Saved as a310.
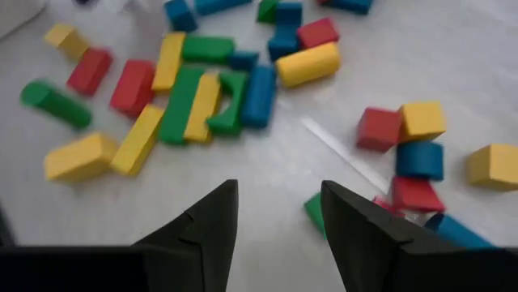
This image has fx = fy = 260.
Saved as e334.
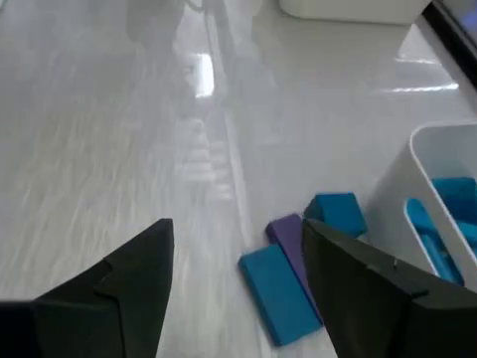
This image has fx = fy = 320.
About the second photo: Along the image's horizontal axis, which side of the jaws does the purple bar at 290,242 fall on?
right
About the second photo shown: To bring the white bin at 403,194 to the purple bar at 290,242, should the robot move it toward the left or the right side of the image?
left
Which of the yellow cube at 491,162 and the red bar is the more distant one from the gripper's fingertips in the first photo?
red bar
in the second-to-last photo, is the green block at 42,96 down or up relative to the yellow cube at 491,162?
up
